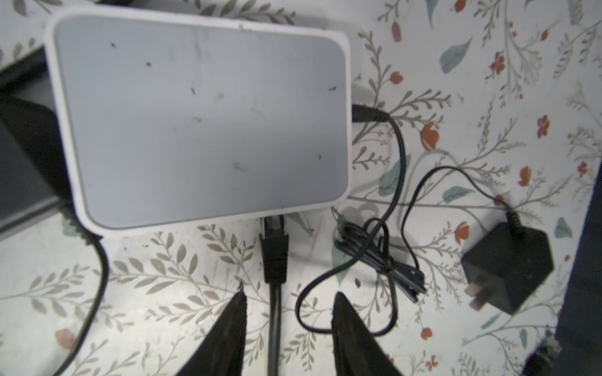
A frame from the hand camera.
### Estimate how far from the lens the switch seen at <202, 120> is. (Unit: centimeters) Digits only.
7.9

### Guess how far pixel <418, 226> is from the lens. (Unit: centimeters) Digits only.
14.3

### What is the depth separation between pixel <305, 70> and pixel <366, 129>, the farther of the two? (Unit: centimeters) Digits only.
3.5

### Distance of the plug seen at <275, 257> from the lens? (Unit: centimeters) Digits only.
9.9

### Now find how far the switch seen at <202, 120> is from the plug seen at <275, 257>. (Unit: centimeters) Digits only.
6.4

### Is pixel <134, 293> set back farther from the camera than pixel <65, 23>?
Yes.

